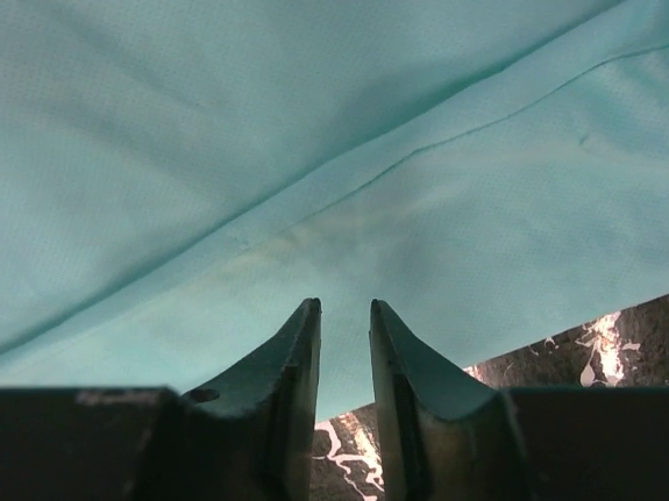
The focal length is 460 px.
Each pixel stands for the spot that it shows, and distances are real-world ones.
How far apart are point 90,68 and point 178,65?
24 mm

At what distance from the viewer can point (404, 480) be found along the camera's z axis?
82 mm

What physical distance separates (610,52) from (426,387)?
0.116 metres

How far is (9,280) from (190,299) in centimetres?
6.1

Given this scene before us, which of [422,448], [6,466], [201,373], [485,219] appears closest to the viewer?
[6,466]

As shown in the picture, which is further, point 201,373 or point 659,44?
point 201,373

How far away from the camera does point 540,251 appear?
16.0cm

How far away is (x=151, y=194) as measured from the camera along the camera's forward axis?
0.146 meters

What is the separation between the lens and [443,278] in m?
0.165

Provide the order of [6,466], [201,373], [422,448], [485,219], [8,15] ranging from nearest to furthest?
[6,466] → [422,448] → [8,15] → [485,219] → [201,373]

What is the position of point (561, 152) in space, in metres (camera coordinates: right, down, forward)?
(0.073, -0.031, 0.144)

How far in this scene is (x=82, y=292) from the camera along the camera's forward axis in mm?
163

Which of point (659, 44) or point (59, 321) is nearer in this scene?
point (659, 44)

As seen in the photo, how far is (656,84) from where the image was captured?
5.26 inches

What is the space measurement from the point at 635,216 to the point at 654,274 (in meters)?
0.026

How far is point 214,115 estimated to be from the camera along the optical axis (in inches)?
5.33

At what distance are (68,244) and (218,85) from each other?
0.076m

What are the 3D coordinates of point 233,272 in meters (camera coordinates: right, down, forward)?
(-0.035, 0.008, 0.161)

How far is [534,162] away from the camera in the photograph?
0.145m

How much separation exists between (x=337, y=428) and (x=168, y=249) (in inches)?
4.43

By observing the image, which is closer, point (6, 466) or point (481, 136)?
point (6, 466)

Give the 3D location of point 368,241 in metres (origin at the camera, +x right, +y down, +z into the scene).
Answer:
(0.012, -0.003, 0.157)

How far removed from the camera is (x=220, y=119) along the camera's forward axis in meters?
0.136
